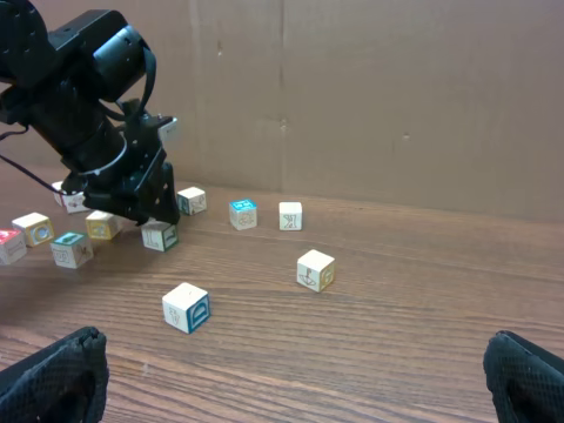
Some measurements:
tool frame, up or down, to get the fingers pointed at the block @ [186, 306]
down
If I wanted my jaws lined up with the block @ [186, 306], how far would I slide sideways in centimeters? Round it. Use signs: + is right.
-11
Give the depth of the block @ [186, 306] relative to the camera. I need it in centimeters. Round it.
34
